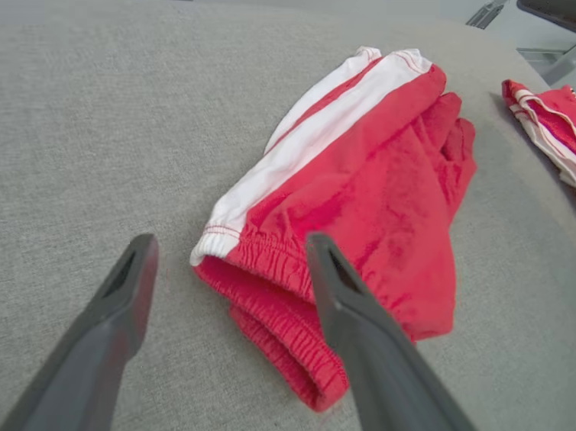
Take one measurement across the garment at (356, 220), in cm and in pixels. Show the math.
Real size ≈ 17.5 cm
Opposite edges: (279, 123), (447, 333)
Size in the image = √((447 - 279)² + (333 - 123)²) = 269 px
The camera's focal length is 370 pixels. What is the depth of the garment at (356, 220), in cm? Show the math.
Distance from the camera = focal length × real size / size in the image = 370 × 17.5 / 269 = 24.1 cm
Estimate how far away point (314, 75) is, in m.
0.336
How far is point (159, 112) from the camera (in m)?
0.251
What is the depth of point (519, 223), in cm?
34.9
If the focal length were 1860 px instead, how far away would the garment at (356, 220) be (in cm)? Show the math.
Distance from the camera = focal length × real size / size in the image = 1860 × 17.5 / 269 = 121.0 cm
